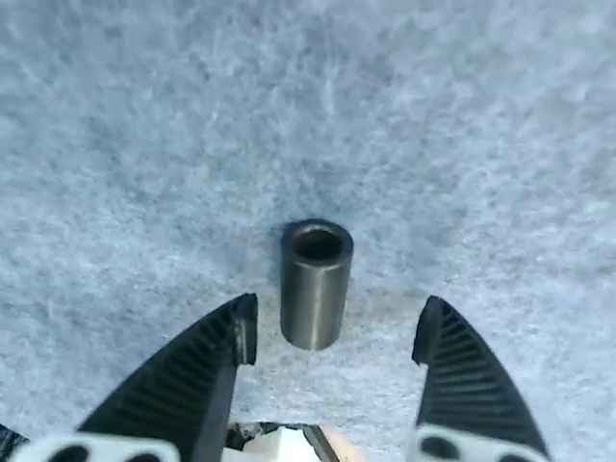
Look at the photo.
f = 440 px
### please estimate depth for the spot at pixel <388, 388>
A) 156 mm
B) 268 mm
A)

### Tell me if the spot at pixel <204, 306> is beyond 90 mm from the camera.
A) No
B) Yes
B)

### Judging from the image, how far is the spot at pixel <227, 157> from the spot at pixel <385, 207>?
A) 81 mm
B) 39 mm
C) 19 mm
D) 167 mm
B)

